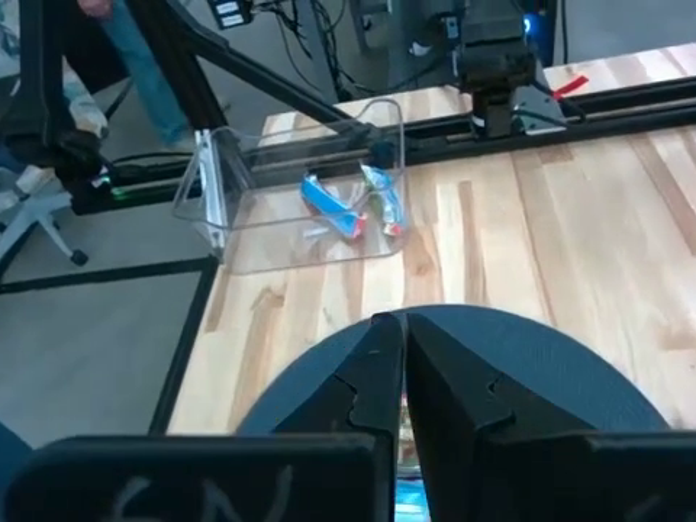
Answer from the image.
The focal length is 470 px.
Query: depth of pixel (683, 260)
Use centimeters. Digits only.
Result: 44.2
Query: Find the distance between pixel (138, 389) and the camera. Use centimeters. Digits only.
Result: 153.6
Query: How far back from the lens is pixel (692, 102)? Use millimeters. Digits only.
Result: 558
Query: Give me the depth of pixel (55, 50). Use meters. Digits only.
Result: 0.621
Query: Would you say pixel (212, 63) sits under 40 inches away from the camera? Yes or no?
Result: yes
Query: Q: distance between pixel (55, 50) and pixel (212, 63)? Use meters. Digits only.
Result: 0.238
